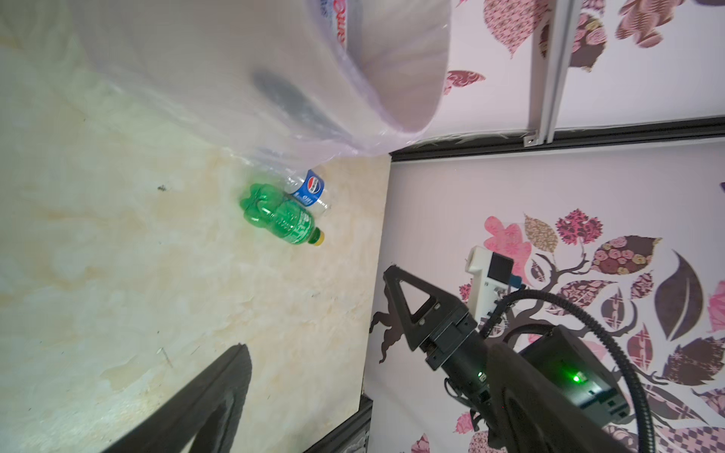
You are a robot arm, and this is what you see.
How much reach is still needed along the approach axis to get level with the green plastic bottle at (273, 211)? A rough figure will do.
0.28 m
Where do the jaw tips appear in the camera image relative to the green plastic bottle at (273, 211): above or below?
Below
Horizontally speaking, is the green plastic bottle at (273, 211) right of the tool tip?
No
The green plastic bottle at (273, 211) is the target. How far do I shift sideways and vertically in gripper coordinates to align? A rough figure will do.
Left by 0.13 m / down by 0.07 m
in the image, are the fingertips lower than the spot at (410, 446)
No
